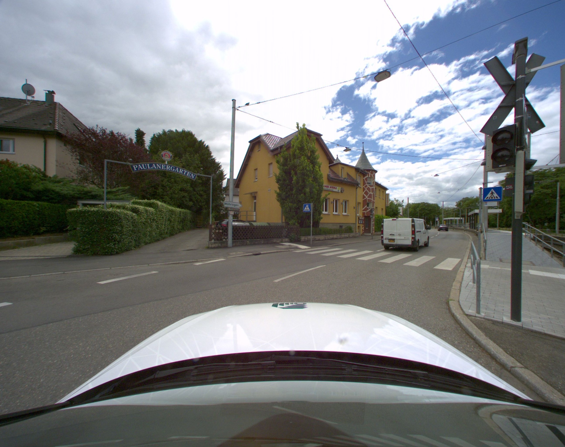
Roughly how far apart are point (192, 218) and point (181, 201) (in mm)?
2891

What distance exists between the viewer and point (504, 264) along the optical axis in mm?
7967

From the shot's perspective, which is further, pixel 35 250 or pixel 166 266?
pixel 35 250

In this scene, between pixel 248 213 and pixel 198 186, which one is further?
pixel 198 186

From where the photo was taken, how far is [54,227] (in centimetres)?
1151

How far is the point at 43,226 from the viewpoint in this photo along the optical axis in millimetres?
10822

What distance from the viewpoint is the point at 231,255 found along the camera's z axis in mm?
10179

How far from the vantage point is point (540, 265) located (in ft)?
26.1

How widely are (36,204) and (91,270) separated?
24.3ft

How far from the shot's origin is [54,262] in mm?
7457

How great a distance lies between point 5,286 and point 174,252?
5.42 metres

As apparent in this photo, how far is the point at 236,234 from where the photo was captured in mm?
13005

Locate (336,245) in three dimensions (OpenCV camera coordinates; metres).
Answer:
(3.74, 1.72, 15.76)

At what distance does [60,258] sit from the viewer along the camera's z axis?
26.3 ft

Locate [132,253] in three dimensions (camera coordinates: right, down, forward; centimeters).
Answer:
(-720, 144, 990)

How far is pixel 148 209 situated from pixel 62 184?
6.93 meters

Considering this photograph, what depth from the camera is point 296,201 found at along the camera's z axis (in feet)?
54.1

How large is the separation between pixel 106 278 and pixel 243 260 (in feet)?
15.0

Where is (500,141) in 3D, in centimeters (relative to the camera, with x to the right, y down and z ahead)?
(321, -120, 317)

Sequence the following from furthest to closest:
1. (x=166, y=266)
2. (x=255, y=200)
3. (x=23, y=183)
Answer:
(x=255, y=200) → (x=23, y=183) → (x=166, y=266)

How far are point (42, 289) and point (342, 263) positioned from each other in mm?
8738

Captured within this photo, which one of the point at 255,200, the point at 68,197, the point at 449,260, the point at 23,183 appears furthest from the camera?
the point at 255,200

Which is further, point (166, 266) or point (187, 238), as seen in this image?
point (187, 238)
